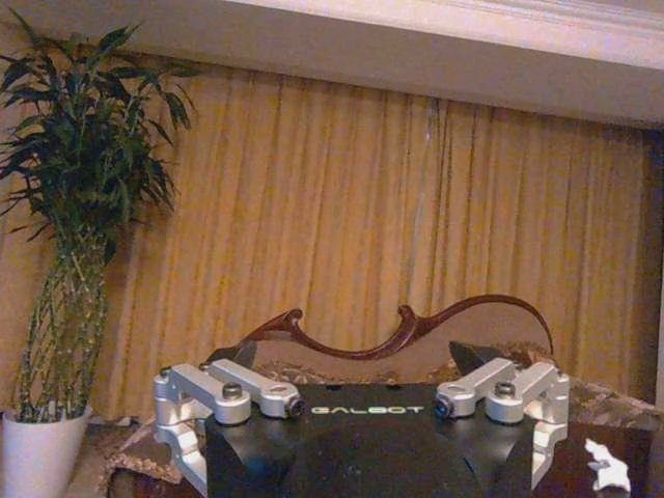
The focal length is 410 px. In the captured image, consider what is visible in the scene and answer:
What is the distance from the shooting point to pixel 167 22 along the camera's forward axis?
82.34 inches

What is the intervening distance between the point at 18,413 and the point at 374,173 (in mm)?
2217

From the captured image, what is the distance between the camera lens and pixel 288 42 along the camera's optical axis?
2155 mm

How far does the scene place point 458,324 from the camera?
82.57 inches

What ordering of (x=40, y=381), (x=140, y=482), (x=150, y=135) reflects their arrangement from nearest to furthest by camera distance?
(x=140, y=482) → (x=40, y=381) → (x=150, y=135)

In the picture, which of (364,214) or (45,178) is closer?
(45,178)

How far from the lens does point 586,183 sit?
2.808 meters

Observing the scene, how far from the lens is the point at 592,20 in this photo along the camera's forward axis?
1956 mm

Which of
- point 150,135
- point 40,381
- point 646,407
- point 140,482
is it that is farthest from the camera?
point 150,135

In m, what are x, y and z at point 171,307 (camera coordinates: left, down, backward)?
(0.999, 0.334, -2.518)

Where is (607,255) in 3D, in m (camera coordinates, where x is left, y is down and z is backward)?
(-1.887, 0.015, -2.781)

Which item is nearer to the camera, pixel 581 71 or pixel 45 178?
pixel 45 178

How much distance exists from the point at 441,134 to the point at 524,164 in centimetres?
61.3

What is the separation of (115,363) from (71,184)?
3.956 feet

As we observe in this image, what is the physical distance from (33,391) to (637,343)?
11.720ft

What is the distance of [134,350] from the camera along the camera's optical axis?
247.8cm

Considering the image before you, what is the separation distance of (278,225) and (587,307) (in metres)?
2.149

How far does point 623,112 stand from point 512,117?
0.639m

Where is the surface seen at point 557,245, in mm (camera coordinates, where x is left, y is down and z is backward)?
(-1527, -56, -2757)

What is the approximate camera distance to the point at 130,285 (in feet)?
8.160

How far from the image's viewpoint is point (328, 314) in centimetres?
260.3

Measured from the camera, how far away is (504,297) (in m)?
2.158
